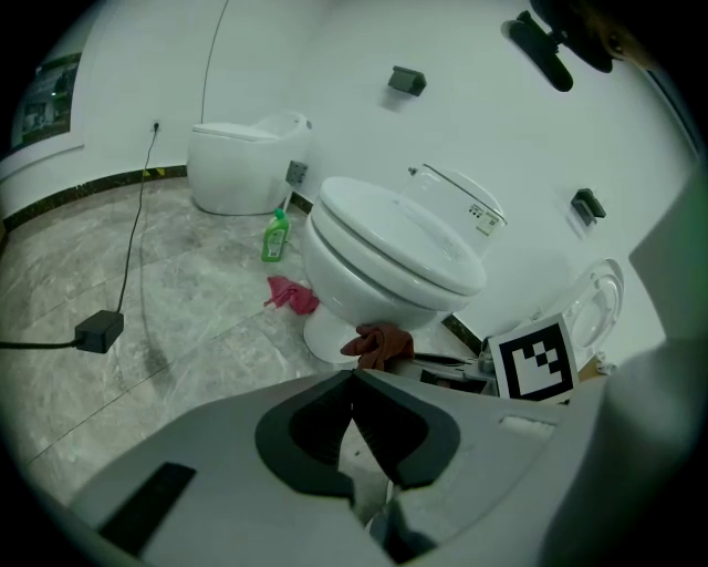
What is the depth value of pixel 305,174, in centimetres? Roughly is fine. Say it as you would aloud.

one hundred twelve centimetres

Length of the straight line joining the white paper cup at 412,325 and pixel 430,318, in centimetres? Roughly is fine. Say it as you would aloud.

not in the image

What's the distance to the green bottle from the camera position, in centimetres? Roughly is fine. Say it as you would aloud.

sixty-two centimetres

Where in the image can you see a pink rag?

290,296

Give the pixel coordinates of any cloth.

378,347

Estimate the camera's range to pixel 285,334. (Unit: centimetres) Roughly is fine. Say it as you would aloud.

fifty centimetres

